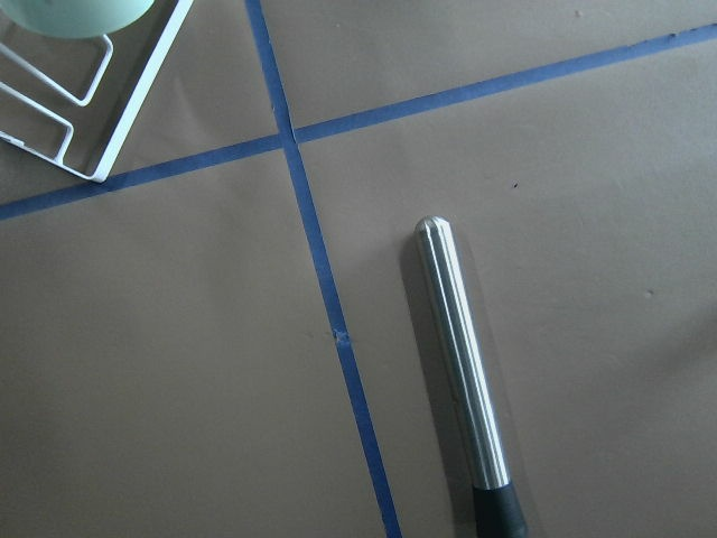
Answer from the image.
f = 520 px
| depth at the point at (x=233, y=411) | 13 in |
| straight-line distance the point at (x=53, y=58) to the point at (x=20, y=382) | 8 in |
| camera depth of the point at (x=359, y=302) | 13 in |
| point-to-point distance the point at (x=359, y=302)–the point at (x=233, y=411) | 4 in |
